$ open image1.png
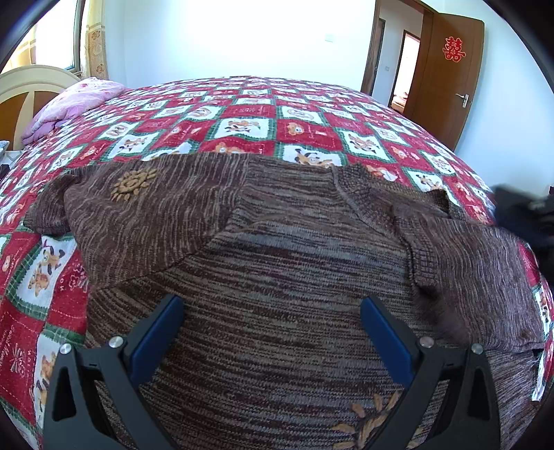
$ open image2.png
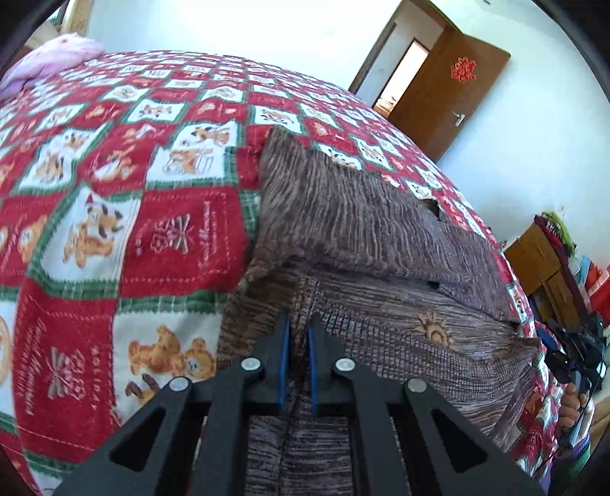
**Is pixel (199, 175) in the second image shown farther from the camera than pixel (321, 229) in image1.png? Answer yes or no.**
yes

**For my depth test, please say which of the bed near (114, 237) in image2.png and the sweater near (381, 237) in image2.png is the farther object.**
sweater

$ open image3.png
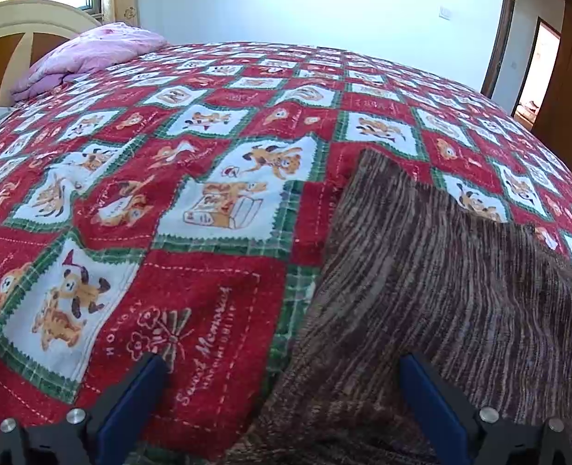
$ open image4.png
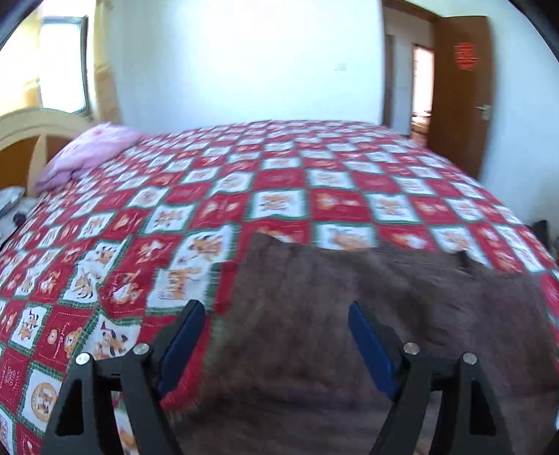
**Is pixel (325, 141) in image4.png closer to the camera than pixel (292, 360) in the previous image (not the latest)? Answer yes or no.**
no

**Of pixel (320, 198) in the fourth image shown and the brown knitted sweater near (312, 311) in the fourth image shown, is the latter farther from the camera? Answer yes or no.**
no

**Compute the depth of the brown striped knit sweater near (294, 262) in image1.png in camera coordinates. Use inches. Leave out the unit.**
4.9

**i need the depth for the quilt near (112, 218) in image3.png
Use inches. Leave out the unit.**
6.7

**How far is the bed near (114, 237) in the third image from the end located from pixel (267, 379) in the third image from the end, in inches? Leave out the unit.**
5.3

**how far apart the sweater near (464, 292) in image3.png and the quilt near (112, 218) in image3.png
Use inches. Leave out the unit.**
8.7

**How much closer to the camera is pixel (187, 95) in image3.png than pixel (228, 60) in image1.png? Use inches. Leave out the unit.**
42.1

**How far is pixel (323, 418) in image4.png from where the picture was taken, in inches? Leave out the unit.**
4.3

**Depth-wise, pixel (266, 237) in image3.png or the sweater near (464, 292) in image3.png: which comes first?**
sweater near (464, 292) in image3.png

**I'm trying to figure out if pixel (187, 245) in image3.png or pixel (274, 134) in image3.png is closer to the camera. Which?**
pixel (187, 245) in image3.png

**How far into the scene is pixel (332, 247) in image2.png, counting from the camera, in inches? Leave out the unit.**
6.4

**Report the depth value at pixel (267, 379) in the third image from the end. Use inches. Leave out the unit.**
2.8

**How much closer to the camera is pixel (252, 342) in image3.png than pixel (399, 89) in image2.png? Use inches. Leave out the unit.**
113.5

